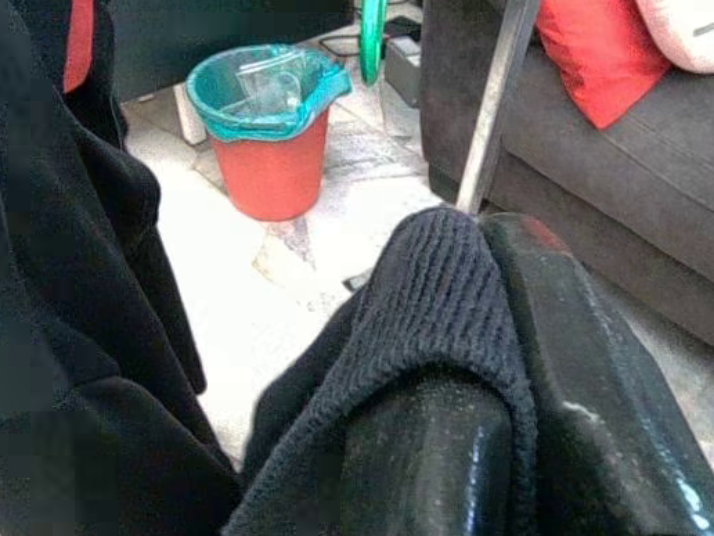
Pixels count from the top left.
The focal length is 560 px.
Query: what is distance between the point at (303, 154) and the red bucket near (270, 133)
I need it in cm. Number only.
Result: 9.1
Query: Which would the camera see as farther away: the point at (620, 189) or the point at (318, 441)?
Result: point at (620, 189)
